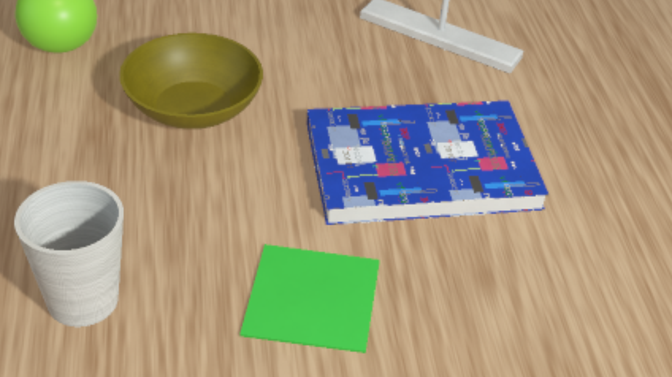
the spot at pixel (517, 189)–the bowl at (190, 79) distance = 30.3 cm
depth to the tile at (311, 298) = 73.6 cm
the cup at (72, 225) observed depth = 71.4 cm
the spot at pixel (517, 189) or the spot at pixel (320, 75) in front = The spot at pixel (517, 189)
more distant of the spot at pixel (254, 298) / the bowl at (190, 79) = The bowl at (190, 79)
farther object (the spot at pixel (406, 32) | the spot at pixel (493, 175)) = The spot at pixel (406, 32)
